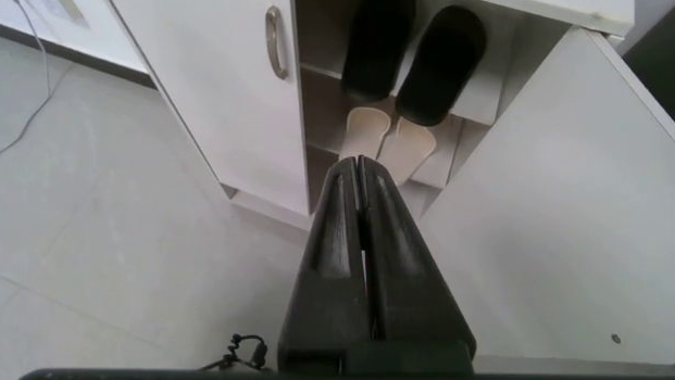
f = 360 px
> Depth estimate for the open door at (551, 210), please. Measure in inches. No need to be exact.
15 inches or so.
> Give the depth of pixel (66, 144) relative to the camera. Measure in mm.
I'd estimate 1218 millimeters.
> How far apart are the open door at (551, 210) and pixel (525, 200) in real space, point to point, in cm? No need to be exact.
Approximately 4 centimeters.
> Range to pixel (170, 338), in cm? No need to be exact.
Estimated at 102 centimeters.
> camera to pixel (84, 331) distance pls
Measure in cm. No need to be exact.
102 centimeters or so.
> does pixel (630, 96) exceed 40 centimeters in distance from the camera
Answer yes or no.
no
